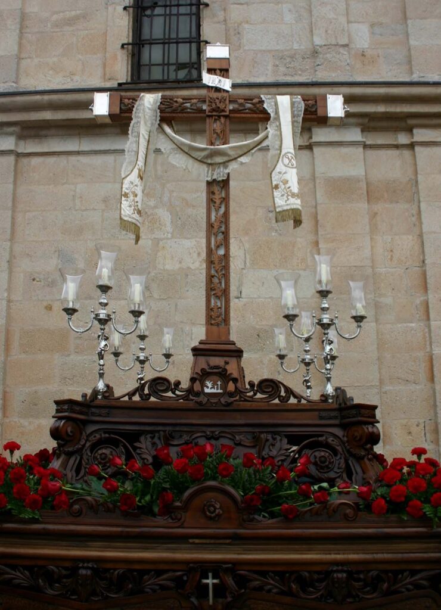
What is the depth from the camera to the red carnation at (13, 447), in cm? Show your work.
Edge pixels: (5, 443), (18, 450)
Actual span across the line of sight ≈ 8.6 cm
Apparent span = √((18 - 5)² + (450 - 443)²) = 15 px
Focal length ≈ 740 px
Depth = focal length · actual span / apparent span = 740 · 8.6 / 15 = 424.3 cm
